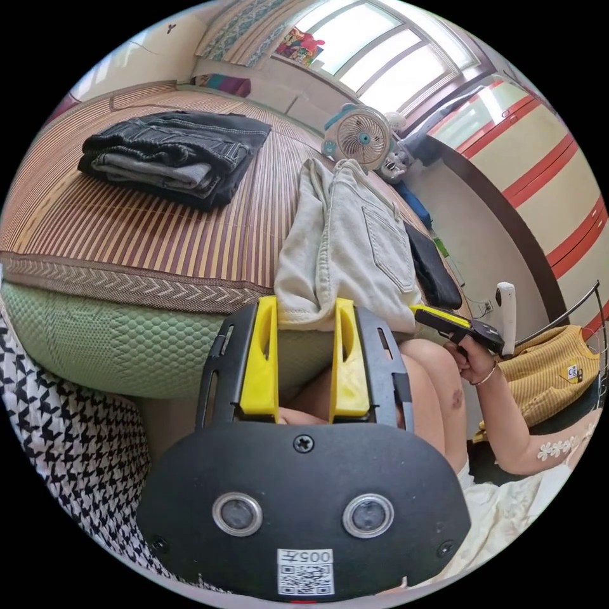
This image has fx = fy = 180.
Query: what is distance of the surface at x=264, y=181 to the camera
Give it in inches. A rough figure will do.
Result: approx. 12 in
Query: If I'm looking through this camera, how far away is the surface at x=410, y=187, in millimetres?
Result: approx. 1722 mm
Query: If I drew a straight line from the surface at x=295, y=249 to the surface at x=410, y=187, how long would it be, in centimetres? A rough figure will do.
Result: approx. 247 cm
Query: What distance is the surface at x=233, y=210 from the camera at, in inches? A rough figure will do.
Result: approx. 9 in
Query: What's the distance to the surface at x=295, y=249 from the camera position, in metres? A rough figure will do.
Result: approx. 0.24 m
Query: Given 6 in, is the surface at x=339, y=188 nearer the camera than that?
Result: no
